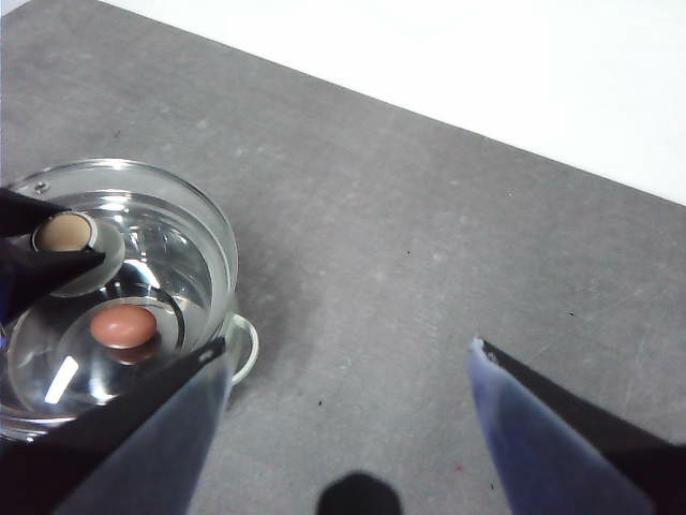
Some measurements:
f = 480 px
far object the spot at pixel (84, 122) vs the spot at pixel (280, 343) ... The spot at pixel (84, 122).
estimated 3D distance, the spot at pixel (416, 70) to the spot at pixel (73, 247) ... 57cm.
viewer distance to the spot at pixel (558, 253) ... 67cm.
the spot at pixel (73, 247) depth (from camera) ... 37cm.
